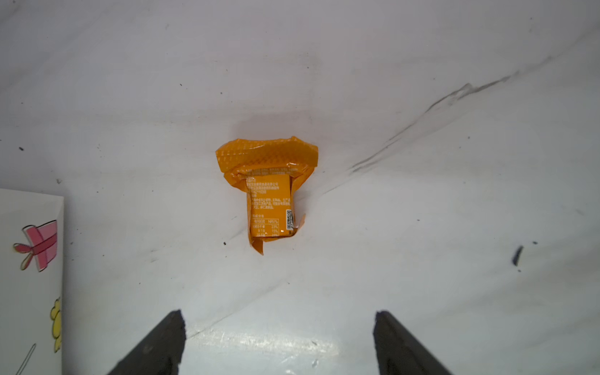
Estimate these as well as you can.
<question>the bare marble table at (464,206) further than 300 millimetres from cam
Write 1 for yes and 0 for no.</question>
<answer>0</answer>
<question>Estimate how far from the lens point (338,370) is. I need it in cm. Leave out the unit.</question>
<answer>18.9</answer>
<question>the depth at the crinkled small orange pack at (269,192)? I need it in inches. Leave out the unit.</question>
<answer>6.6</answer>
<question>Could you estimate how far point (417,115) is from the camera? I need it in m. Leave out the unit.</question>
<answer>0.179</answer>
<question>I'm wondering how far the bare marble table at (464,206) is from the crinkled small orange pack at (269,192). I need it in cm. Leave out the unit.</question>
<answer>13.7</answer>
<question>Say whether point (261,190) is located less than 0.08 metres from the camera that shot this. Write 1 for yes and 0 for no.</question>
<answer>0</answer>
